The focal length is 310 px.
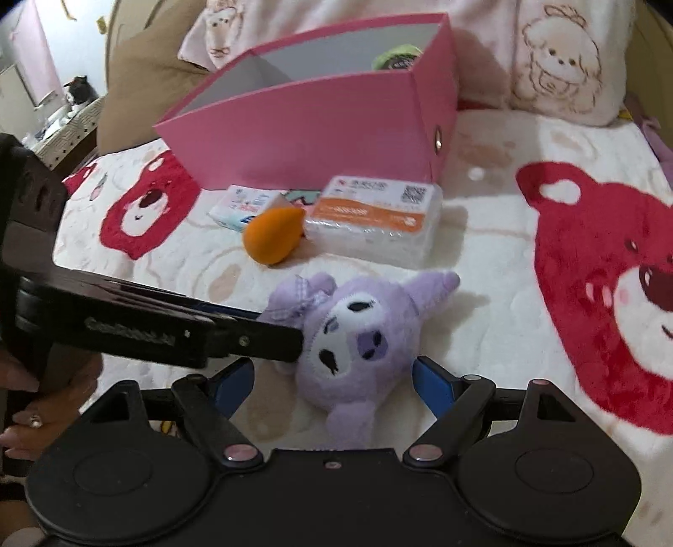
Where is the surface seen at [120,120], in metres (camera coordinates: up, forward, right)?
(0.424, 0.564, -0.530)

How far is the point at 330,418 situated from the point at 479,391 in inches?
2.93

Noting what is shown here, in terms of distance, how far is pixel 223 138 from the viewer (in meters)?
0.255

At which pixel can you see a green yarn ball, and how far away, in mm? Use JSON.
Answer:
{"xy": [396, 57], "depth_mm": 249}

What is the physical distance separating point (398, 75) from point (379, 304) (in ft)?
0.437

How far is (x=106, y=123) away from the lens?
607 millimetres

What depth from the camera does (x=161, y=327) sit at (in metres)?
0.100

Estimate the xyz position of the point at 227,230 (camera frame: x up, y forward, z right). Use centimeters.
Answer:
(5.8, 28.9, -10.2)

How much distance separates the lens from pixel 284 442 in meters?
0.159

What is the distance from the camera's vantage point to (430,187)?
20.2 cm

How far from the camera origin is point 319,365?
0.483 feet

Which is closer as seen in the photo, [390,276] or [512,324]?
[512,324]

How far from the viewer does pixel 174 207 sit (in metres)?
0.350

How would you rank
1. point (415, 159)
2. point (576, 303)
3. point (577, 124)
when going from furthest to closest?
1. point (577, 124)
2. point (415, 159)
3. point (576, 303)

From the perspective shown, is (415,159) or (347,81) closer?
(347,81)

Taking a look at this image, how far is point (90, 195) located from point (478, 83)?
73.8 centimetres

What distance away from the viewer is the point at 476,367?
0.501 feet

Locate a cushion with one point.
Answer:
(564, 55)

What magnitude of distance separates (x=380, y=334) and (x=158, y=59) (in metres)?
0.687
